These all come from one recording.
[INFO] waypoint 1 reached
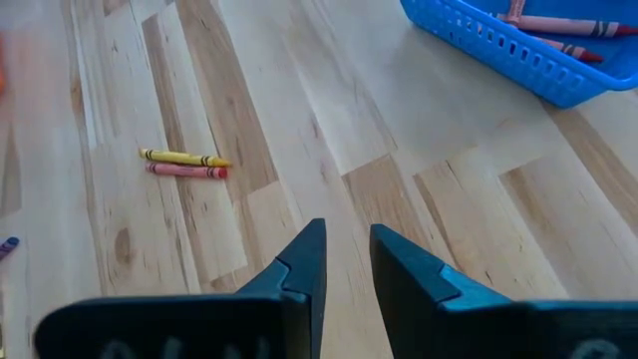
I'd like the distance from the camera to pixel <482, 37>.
The camera is 183 millimeters from pixel <482, 37>.
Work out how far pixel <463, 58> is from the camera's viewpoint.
The camera is 223 millimeters from pixel <463, 58>.
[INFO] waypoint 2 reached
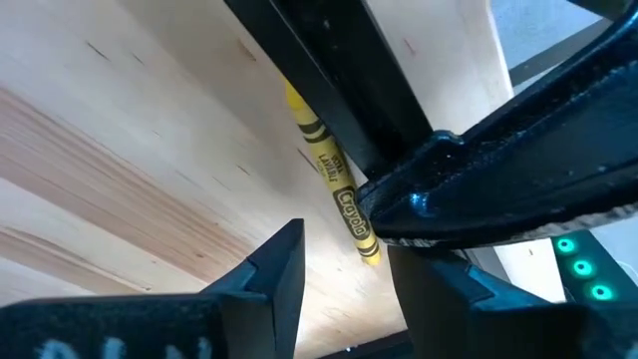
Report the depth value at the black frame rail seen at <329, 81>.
I'd estimate 68 millimeters.
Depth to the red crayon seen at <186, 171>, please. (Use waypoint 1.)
Somewhere near 267 millimeters.
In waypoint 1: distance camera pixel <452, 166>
209 millimeters.
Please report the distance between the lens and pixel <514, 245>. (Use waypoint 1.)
Maybe 188 millimeters.
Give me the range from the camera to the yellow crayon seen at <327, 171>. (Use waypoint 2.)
Maybe 100 millimeters.
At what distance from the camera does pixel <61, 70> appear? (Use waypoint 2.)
Looks like 79 millimeters.
